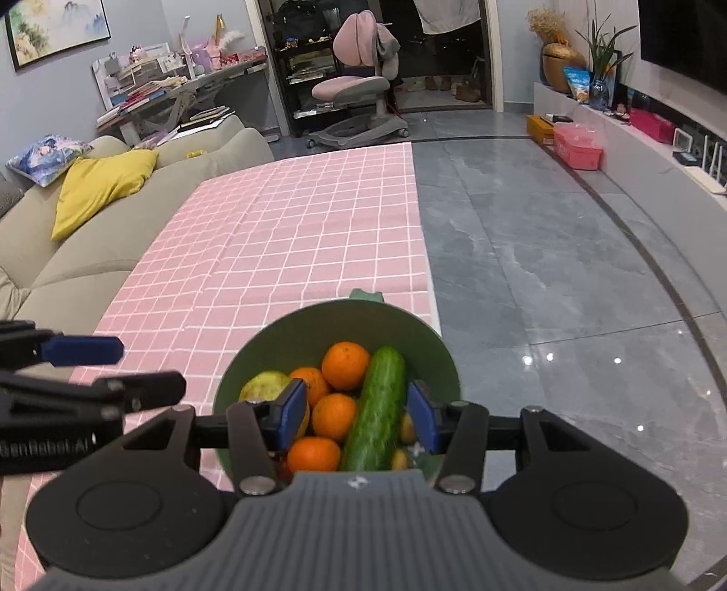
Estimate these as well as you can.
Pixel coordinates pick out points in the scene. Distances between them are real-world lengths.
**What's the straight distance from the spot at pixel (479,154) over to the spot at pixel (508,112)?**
1.08m

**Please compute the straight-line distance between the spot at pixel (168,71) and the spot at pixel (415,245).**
2.12m

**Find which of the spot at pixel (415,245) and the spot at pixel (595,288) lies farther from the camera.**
The spot at pixel (595,288)

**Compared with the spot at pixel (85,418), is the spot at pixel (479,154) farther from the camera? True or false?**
True

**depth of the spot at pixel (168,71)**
1.49m

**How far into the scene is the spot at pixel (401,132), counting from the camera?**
1.95m

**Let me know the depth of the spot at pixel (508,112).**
2.22m

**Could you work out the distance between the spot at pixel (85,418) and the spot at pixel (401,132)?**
2.21m

